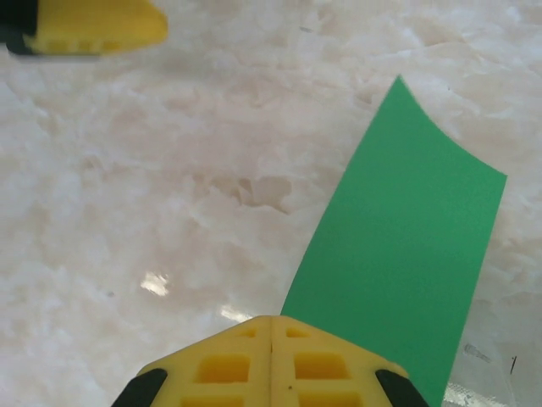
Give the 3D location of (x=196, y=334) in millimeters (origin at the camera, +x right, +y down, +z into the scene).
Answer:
(-47, 80, 209)

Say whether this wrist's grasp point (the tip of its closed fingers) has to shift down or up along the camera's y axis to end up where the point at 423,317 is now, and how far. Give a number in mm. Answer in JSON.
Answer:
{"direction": "down", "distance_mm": 31}

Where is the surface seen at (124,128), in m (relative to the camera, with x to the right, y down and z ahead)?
(-0.122, -0.065, 0.274)

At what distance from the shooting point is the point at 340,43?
0.285 meters

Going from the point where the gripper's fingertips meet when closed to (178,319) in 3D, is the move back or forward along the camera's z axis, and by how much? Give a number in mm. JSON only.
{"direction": "forward", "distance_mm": 120}

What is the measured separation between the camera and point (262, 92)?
0.273 metres

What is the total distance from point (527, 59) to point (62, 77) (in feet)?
1.302

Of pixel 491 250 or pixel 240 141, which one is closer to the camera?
pixel 491 250

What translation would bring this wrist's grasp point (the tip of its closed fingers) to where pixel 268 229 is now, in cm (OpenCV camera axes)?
(-0.2, -2.0, 13.6)

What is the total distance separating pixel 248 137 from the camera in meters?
0.258

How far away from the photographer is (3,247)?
24.5 centimetres

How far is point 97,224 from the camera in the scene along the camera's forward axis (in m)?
0.244

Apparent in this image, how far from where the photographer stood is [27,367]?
0.211 metres

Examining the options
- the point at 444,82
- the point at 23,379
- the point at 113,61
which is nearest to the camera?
the point at 23,379

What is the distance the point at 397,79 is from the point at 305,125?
8.5cm

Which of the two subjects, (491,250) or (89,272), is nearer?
(491,250)

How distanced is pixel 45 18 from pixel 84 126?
171 millimetres

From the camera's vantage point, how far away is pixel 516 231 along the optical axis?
0.700 ft

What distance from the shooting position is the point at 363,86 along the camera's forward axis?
266 mm

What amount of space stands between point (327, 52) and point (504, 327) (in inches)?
9.37

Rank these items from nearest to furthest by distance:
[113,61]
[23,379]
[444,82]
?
[23,379] < [444,82] < [113,61]

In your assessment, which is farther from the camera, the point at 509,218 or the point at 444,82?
the point at 444,82

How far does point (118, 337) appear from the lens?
8.37 inches

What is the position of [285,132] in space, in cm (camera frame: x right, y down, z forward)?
(1.1, -5.7, 25.7)

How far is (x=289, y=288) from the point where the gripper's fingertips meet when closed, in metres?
0.122

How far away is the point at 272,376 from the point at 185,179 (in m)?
0.207

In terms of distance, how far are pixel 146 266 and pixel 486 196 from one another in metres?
0.235
